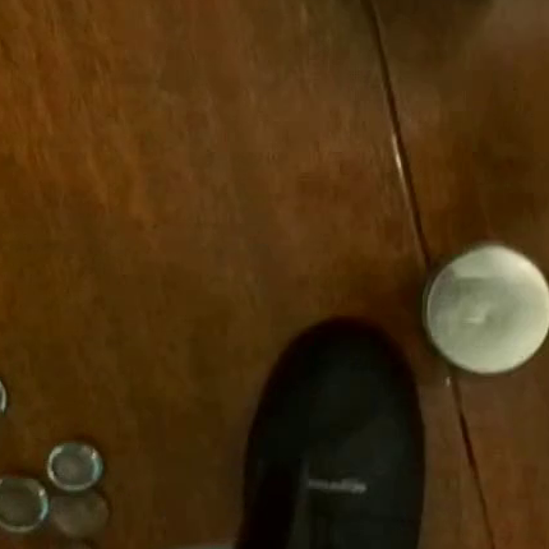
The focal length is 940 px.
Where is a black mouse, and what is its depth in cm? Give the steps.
Position in the image: (350, 438)
Edges: (245, 464), (424, 478)
Apparent span = √((424 − 245)² + (478 − 464)²) = 180 px
Real span ≈ 5.9 cm
Depth = focal length × real span ÷ apparent span = 940 × 5.9 ÷ 180 = 30.8 cm
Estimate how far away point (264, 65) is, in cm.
30.8
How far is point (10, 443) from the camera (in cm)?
33.5
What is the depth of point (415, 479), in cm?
31.0
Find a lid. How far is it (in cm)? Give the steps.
Position in the image: (489, 309)
Edges: (442, 356), (534, 264)
Apparent span = √((534 − 442)² + (356 − 264)²) = 130 px
Real span ≈ 4.3 cm
Depth = focal length × real span ÷ apparent span = 940 × 4.3 ÷ 130 = 31.1 cm
